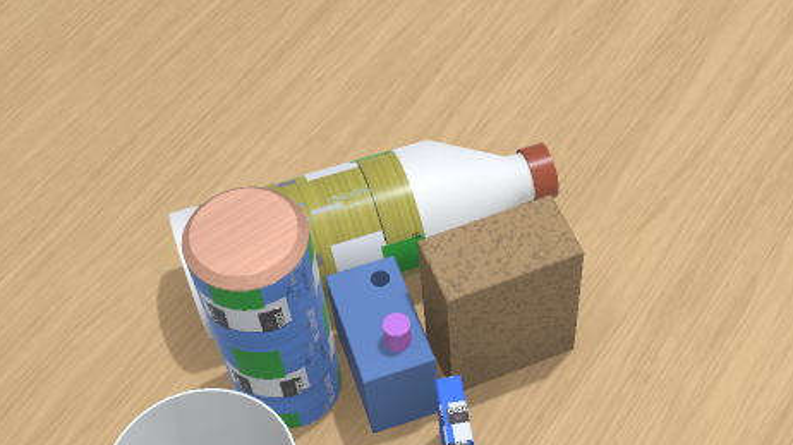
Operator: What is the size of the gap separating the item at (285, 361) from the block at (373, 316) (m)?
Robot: 0.005
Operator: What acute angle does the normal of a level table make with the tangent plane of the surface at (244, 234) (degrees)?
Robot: 90
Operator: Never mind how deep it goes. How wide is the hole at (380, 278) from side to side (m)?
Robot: 0.010
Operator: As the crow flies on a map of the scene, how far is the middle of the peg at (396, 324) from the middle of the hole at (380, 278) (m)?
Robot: 0.036
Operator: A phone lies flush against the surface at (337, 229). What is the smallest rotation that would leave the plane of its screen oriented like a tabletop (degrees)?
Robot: 34
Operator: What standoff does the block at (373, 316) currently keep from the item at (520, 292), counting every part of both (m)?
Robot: 0.007
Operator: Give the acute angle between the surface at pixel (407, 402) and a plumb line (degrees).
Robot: 0
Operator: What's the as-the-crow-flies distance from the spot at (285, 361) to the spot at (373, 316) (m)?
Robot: 0.052
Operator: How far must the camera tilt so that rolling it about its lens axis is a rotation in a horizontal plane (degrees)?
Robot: 37
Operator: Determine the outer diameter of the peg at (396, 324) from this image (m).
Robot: 0.013
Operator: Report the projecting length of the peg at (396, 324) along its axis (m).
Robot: 0.014
